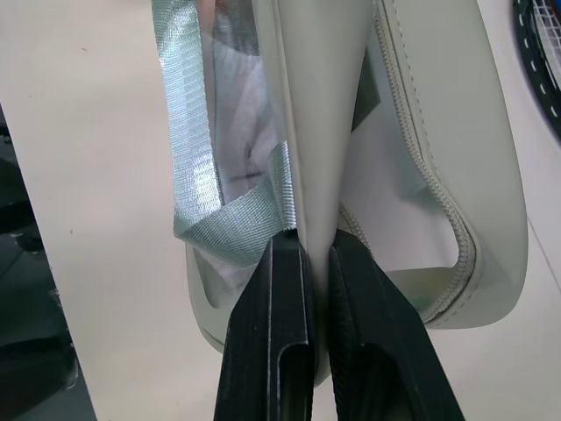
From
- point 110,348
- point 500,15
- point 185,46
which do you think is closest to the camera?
point 185,46

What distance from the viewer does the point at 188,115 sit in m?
0.136

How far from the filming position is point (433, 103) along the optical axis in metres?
0.101

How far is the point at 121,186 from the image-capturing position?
0.215m

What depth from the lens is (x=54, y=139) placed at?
209 millimetres

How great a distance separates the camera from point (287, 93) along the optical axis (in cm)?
8.0

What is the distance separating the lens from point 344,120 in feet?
0.263

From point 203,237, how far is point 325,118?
66mm

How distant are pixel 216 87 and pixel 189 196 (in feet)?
0.160

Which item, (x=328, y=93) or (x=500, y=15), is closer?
(x=328, y=93)

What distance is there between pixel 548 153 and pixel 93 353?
43.4 cm

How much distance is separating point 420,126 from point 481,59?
4.0 cm

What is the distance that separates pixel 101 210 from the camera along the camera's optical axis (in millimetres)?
209

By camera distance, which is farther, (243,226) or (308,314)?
(243,226)

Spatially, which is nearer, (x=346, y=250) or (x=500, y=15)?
(x=346, y=250)

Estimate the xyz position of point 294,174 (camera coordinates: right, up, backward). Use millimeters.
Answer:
(4, 8, -79)

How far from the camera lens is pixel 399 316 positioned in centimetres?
6.4

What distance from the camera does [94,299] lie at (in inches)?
7.83

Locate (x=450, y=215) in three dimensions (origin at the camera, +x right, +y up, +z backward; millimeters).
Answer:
(47, -1, -93)

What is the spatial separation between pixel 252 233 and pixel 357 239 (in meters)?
0.042

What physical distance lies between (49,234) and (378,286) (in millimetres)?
200

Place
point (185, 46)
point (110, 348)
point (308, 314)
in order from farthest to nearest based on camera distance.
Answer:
1. point (110, 348)
2. point (185, 46)
3. point (308, 314)

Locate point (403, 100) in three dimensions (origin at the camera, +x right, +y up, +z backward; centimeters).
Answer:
(3.6, 3.1, -9.8)
